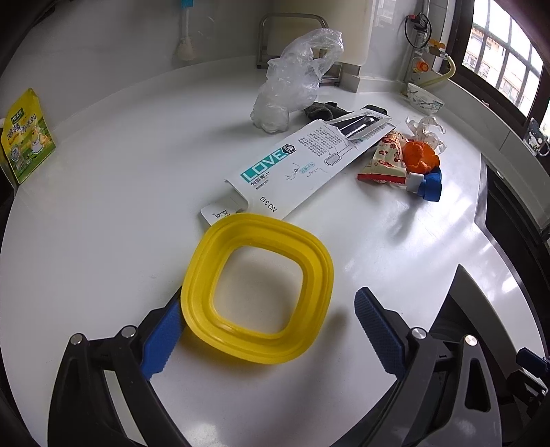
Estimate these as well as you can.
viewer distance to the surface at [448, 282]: 0.13 m
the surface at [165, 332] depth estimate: 0.08 m
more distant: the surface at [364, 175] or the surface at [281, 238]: the surface at [364, 175]
